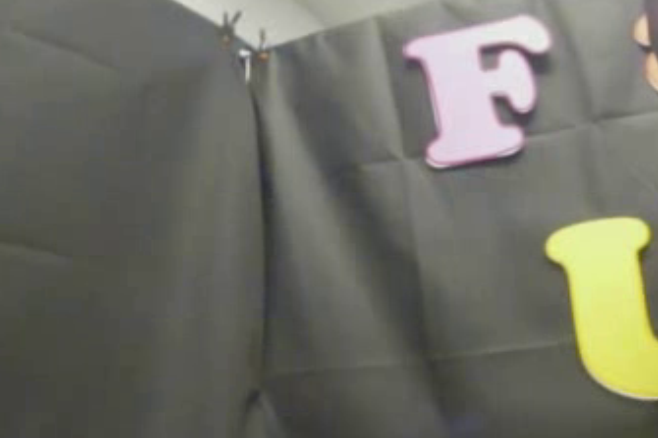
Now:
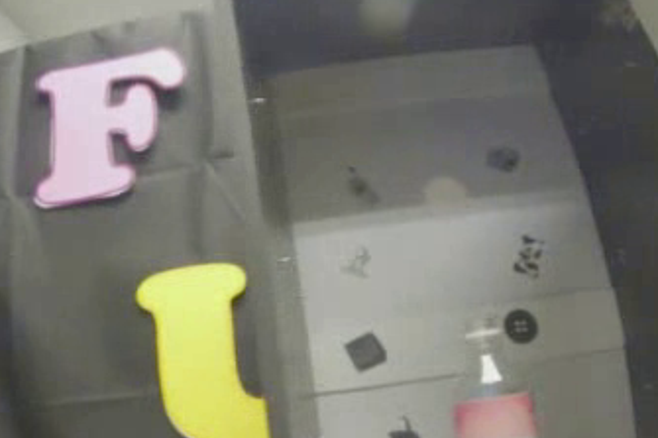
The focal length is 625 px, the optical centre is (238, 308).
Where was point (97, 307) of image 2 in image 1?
[504, 261]
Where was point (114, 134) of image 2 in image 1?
[496, 97]
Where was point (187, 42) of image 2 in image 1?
[542, 10]
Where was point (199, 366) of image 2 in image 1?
[612, 315]
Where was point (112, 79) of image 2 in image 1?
[481, 45]
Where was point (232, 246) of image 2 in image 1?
[629, 201]
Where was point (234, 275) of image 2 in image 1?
[638, 229]
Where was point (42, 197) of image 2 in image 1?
[434, 157]
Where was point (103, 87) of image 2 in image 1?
[473, 53]
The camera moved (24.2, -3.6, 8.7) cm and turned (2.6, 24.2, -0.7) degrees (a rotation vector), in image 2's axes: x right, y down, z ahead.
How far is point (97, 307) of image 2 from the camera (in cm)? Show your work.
Same point in image 1: (504, 261)
Lens distortion: too large to triangulate
Estimated depth: about 100.1 cm
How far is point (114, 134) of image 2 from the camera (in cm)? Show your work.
Same point in image 1: (496, 97)
Lens distortion: too large to triangulate
Estimated depth: about 111.6 cm
